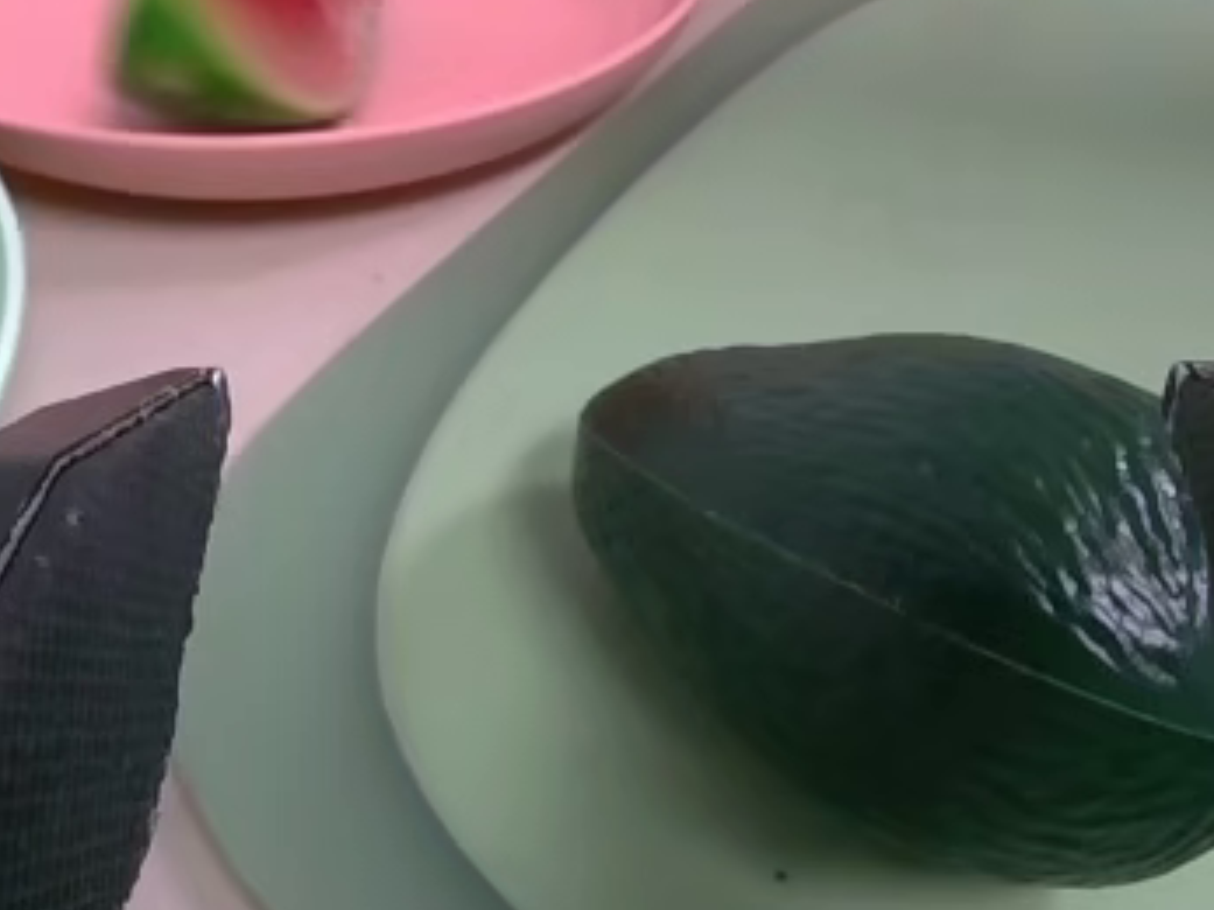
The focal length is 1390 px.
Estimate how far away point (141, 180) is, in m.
0.233
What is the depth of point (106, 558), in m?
0.079
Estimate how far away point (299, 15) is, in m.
0.254
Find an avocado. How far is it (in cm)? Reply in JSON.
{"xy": [932, 600], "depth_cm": 12.3}
